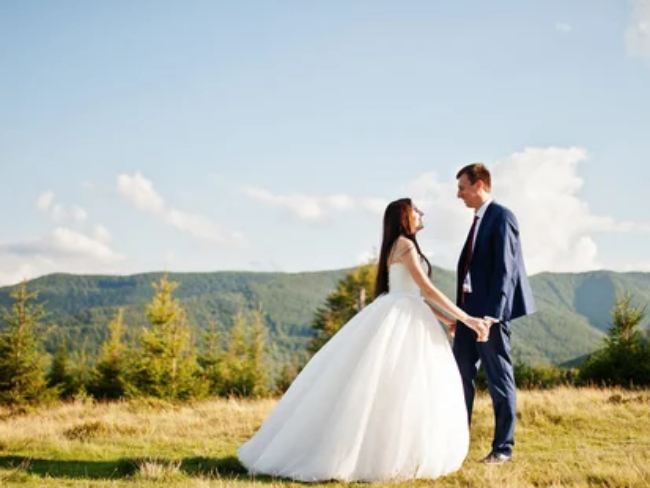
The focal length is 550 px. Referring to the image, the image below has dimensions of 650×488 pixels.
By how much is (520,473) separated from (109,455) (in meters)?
5.75

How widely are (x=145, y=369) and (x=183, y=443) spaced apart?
23982 mm

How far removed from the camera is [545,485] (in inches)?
210

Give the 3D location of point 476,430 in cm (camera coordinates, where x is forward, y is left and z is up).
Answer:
(932, -264, -325)

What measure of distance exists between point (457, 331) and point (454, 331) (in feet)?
0.25

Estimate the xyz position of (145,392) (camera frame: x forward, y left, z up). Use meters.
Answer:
(30.62, 9.79, -8.20)

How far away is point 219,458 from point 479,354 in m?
3.69

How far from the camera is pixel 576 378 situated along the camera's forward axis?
890 inches

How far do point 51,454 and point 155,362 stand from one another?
23520 mm

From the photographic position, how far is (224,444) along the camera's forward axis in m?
8.70

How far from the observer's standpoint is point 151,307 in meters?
33.1

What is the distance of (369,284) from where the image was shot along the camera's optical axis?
45095 millimetres

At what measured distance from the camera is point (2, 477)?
654 centimetres

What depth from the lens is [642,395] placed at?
12310mm

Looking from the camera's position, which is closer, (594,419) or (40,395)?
(594,419)

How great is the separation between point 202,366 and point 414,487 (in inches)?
1464

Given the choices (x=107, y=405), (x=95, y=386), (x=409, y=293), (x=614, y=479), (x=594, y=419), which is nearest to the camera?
(x=614, y=479)

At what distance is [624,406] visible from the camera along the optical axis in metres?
10.9

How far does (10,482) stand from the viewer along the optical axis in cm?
639

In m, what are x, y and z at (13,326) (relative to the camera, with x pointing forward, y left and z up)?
(30.54, 16.71, -4.49)

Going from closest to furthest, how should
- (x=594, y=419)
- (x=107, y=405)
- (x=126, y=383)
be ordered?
(x=594, y=419) < (x=107, y=405) < (x=126, y=383)

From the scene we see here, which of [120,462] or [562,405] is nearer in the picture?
[120,462]
